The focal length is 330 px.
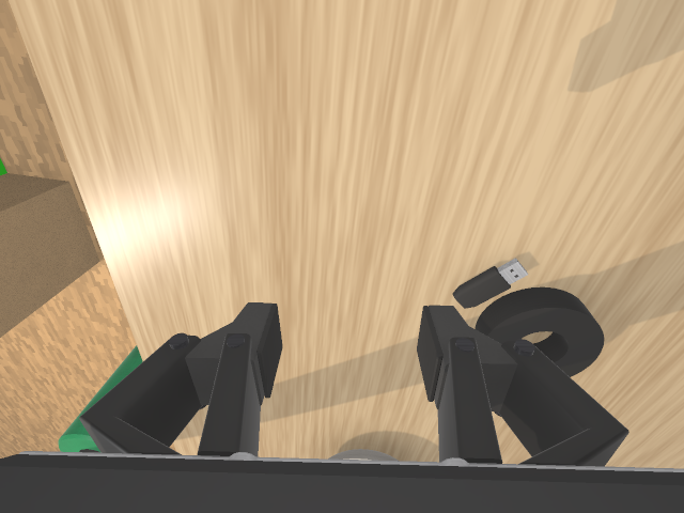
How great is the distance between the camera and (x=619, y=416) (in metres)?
0.263

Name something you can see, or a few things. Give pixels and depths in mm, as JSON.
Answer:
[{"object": "USB stick", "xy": [488, 283], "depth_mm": 199}]

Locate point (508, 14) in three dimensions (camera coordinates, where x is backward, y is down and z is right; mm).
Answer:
(-136, -99, 68)

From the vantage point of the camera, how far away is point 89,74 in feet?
0.549

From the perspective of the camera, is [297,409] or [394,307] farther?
[297,409]

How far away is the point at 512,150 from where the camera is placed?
0.164 metres

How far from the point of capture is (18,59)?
0.966 meters

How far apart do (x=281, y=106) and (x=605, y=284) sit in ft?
0.700

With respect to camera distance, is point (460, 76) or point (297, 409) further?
point (297, 409)

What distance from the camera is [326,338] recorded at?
252 millimetres

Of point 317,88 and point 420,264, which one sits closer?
point 317,88

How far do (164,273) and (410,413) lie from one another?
0.234 metres

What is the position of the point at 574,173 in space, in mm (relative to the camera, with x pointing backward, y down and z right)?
(-166, -42, 117)

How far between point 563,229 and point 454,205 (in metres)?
0.062

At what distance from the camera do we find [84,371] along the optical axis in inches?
71.76

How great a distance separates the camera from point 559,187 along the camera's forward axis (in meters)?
0.171

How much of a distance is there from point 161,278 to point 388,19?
213 mm

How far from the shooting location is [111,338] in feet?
5.362
